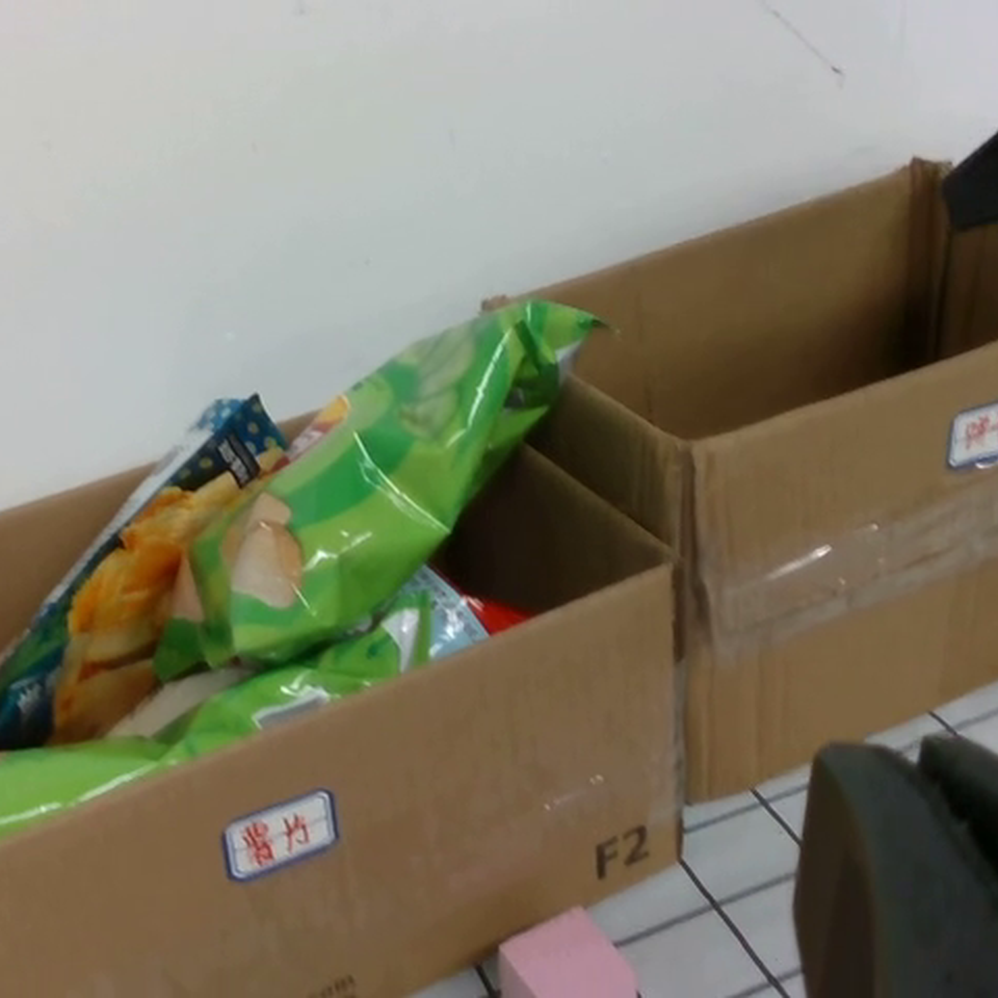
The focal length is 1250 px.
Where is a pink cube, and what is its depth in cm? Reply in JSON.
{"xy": [564, 957], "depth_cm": 45.7}
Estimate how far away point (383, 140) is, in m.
0.578
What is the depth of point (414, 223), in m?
0.601
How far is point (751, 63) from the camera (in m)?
0.630
